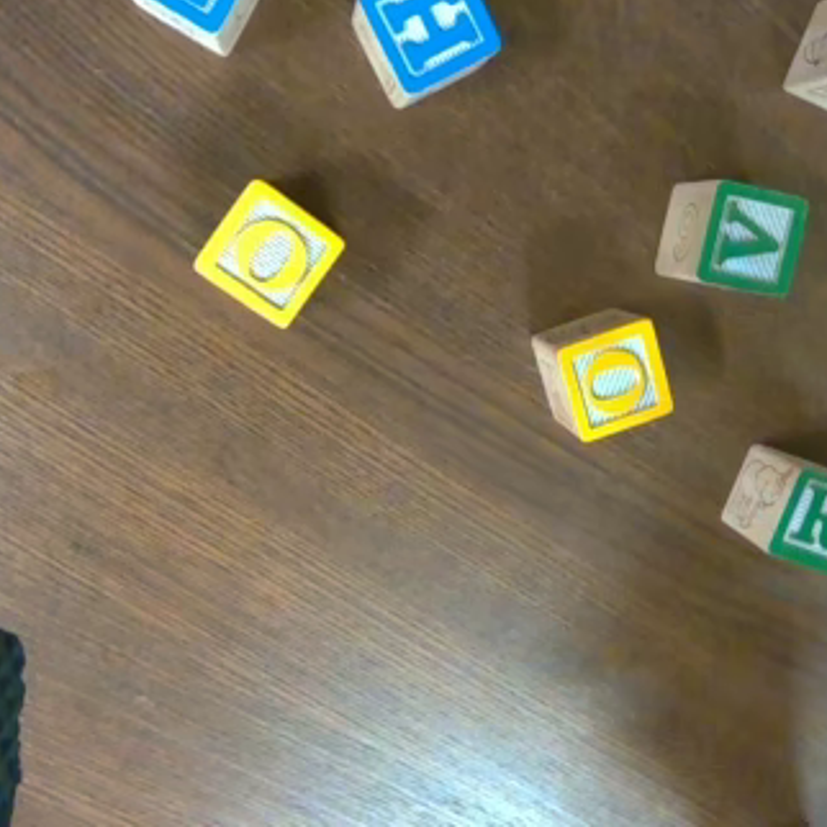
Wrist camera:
The width across the wooden letter block at (x=270, y=250) works out to 3.0 cm.
